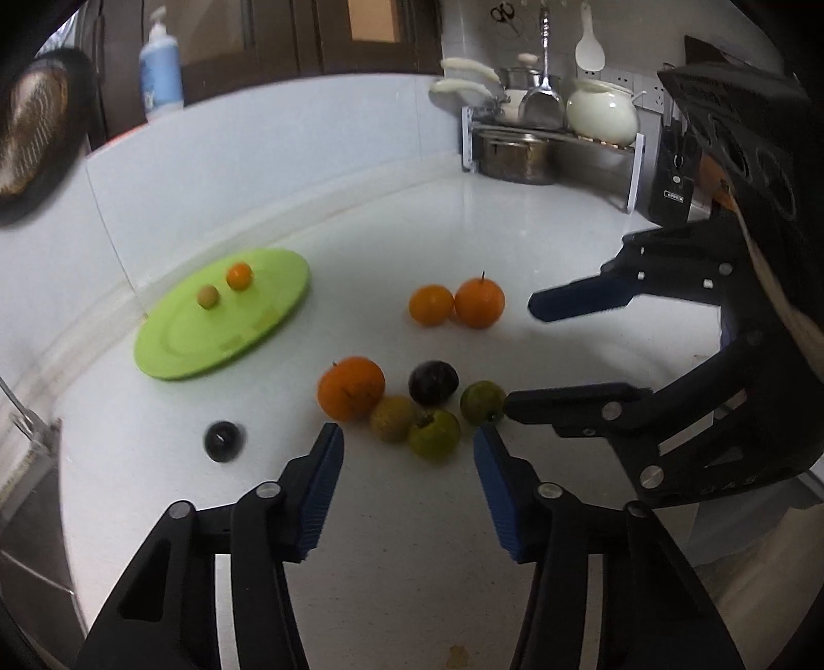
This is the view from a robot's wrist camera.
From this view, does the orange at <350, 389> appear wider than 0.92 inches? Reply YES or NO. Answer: YES.
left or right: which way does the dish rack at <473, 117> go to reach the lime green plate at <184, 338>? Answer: left
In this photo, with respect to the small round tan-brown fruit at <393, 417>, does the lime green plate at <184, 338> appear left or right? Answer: left
